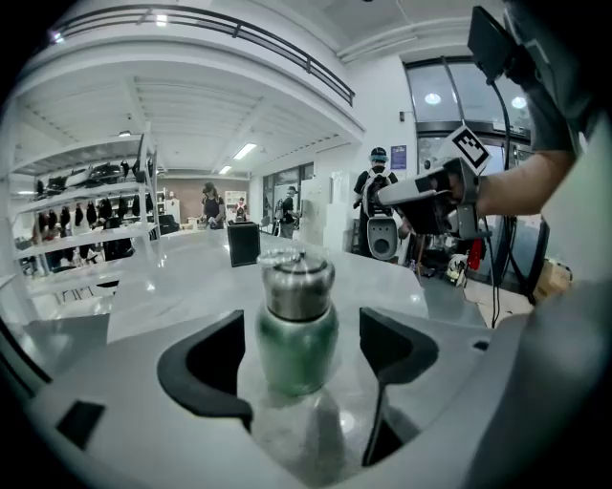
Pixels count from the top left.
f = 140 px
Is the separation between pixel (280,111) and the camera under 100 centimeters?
nope
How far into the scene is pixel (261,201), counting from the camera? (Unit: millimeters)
roughly 5634 millimeters
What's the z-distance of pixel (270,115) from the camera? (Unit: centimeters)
roughly 212.1 centimeters
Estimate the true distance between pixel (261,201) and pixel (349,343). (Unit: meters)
roughly 6.029 meters
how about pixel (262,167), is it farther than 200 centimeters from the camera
yep
